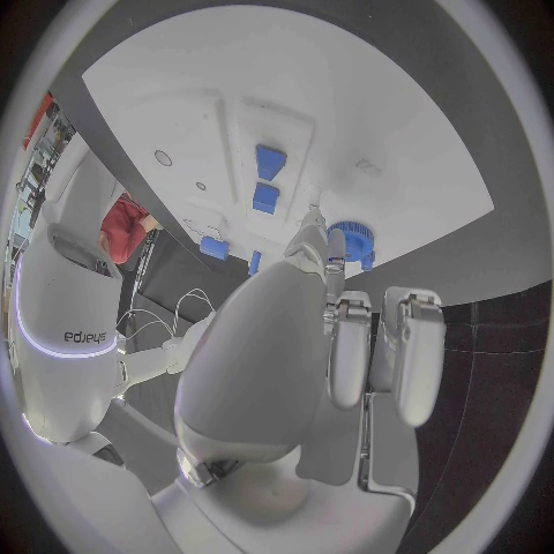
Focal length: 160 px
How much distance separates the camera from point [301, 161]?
4.1 inches.
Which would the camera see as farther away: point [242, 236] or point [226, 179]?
Point [242, 236].
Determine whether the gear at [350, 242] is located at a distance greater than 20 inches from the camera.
No.
